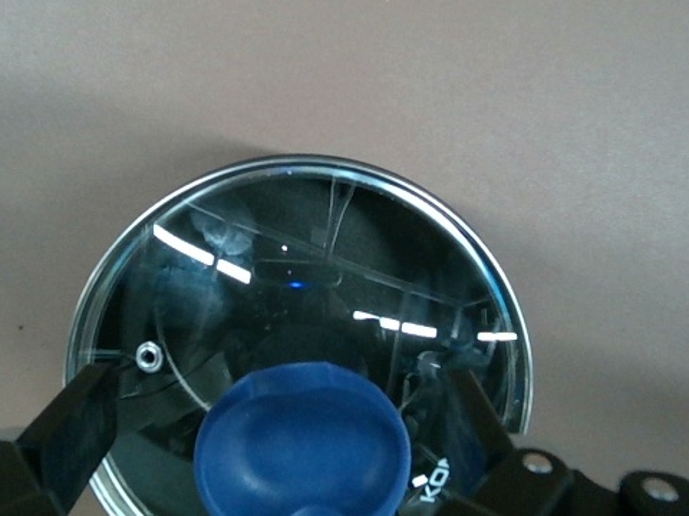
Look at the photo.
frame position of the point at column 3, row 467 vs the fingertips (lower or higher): lower
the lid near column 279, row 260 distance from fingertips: 0.083 m
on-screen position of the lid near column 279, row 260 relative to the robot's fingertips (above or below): above
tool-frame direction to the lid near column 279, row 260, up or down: up
